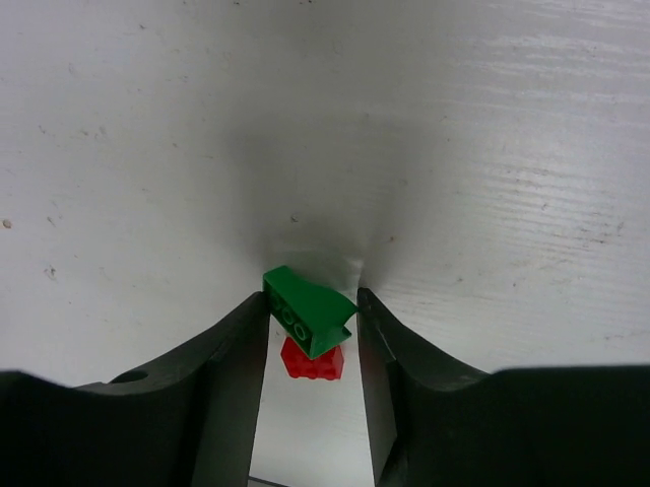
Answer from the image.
From where the camera stands, is pixel 303,272 or pixel 66,52 closer? pixel 66,52
From where the camera stands, is pixel 109,245 or pixel 373,345 closer? pixel 373,345
How far does the camera sit from pixel 551,150 (meters)? about 0.103 m
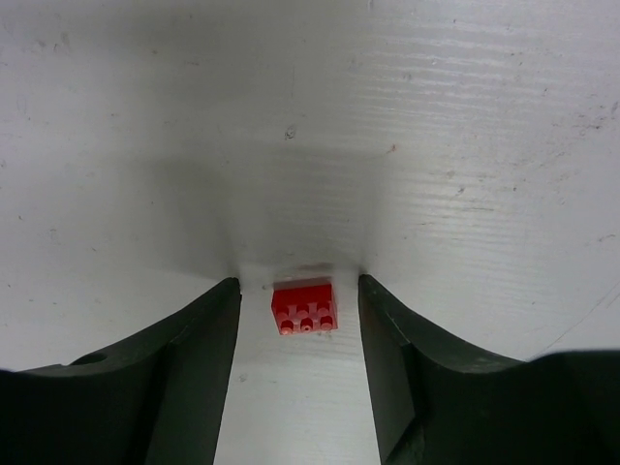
From where the camera stands, is pixel 285,365 or pixel 399,417 closer? pixel 399,417
From where the camera stands, is pixel 427,284 or pixel 356,376 closer? pixel 427,284
How far does the camera sit from pixel 71,330 (meters)? about 0.173 m
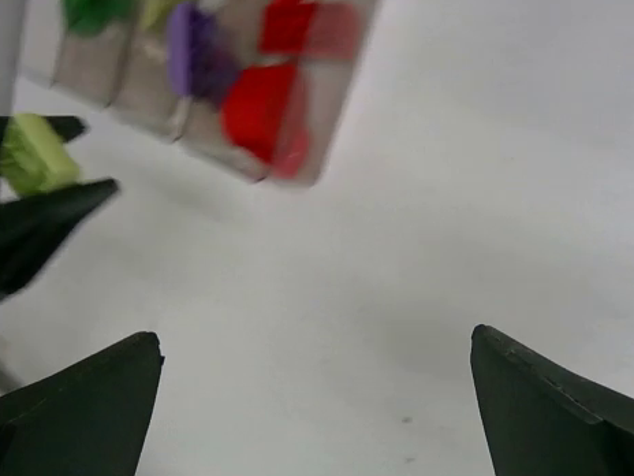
From where the camera stands, is pixel 118,270 or pixel 522,88 closer? pixel 522,88
From where the camera stands, is pixel 394,290 or pixel 19,241 closer? pixel 19,241
How far does the camera sit from pixel 29,445 (meters)? about 0.085 m
